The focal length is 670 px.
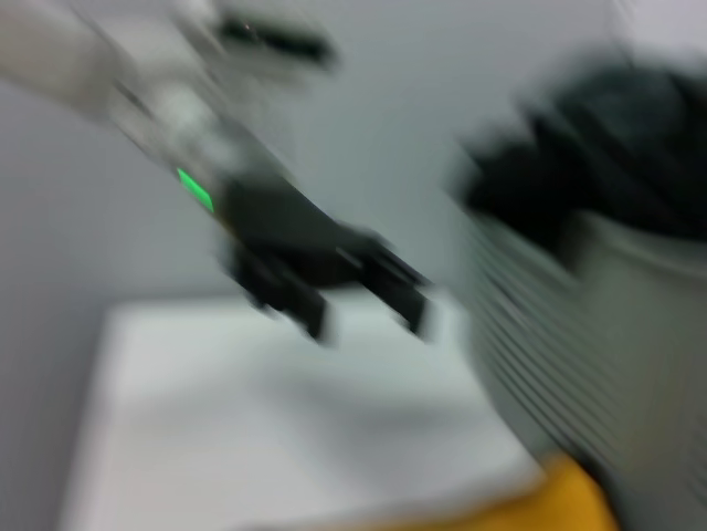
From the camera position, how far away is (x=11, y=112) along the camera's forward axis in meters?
0.646

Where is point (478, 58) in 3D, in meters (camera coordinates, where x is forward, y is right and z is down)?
(0.759, 0.133, -0.236)

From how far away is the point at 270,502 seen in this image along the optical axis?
0.483 metres

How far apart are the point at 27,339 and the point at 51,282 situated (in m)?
0.072

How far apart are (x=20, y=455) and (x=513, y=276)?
0.619 meters

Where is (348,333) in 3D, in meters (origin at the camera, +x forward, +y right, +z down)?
(0.726, -0.013, 0.072)

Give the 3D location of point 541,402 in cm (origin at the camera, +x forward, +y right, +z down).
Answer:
(46.4, 12.5, 9.3)

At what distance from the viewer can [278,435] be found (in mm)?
543

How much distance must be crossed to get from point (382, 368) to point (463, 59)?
35.9cm

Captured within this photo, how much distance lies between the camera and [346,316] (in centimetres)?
76.0

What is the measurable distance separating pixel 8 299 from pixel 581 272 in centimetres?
58.8

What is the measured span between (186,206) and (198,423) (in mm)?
272

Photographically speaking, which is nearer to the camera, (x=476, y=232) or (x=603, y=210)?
(x=603, y=210)

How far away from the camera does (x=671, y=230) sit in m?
0.370

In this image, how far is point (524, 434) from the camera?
0.503 metres

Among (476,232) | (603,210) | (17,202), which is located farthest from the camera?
(17,202)

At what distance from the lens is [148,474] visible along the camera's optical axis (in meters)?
0.498

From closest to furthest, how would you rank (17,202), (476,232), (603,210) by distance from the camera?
1. (603,210)
2. (476,232)
3. (17,202)

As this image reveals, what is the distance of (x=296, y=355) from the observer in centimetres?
66.9

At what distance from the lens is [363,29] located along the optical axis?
2.360 feet

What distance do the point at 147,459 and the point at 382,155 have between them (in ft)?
1.386

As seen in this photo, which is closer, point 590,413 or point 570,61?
point 590,413

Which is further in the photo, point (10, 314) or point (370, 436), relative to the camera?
point (10, 314)
